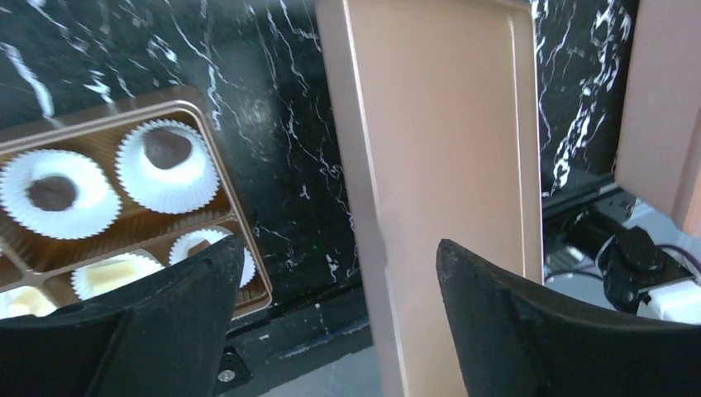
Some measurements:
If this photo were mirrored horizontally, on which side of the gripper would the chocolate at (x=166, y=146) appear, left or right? Right.
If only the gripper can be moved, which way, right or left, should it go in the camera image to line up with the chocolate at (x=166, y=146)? Left.
